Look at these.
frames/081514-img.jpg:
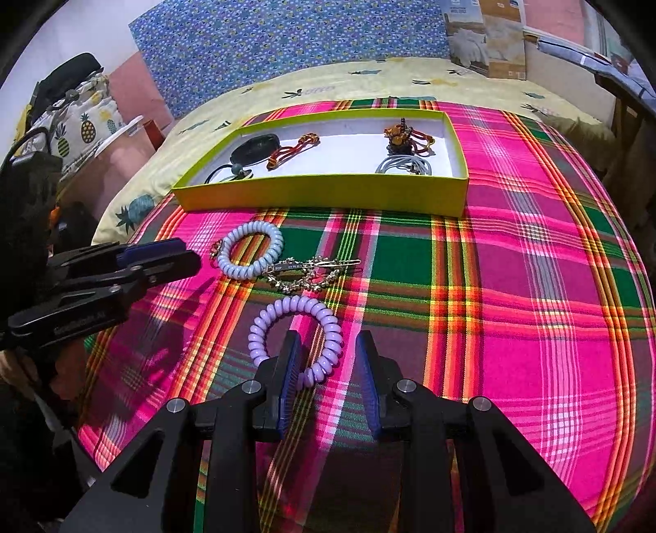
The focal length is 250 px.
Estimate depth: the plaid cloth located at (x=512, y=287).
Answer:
4.9 inches
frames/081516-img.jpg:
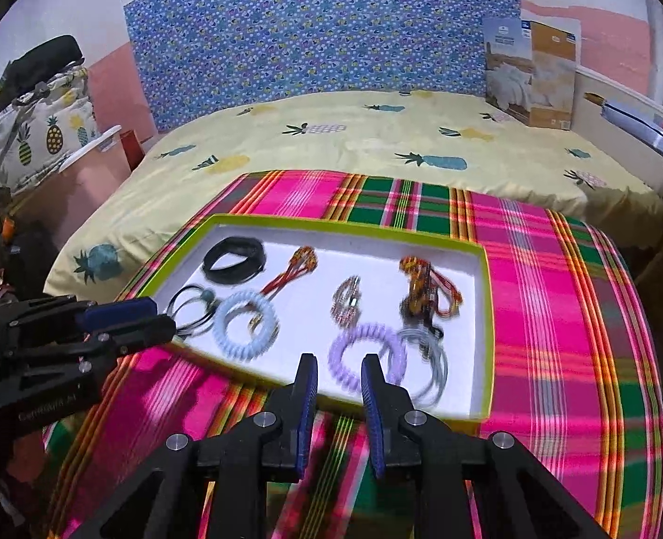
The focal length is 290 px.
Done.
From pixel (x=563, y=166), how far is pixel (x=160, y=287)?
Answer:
39.2 inches
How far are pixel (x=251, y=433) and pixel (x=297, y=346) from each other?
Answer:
5.4 inches
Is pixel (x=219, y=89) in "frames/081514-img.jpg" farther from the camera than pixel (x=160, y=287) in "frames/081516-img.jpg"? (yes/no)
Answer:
yes
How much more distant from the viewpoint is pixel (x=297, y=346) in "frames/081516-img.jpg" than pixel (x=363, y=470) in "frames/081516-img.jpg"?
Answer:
2.6 inches
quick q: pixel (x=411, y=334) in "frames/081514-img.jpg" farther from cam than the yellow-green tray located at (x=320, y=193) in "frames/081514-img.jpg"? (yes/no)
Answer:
no
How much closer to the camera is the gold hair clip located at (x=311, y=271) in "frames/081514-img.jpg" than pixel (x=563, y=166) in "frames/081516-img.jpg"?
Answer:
18.0 inches
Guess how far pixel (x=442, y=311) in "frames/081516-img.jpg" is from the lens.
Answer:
8.3 inches
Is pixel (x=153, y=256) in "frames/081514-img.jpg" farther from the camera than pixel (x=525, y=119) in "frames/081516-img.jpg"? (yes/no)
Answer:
no
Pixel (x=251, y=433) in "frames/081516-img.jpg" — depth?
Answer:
2.7 inches
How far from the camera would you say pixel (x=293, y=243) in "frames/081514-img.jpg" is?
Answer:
7.1 inches
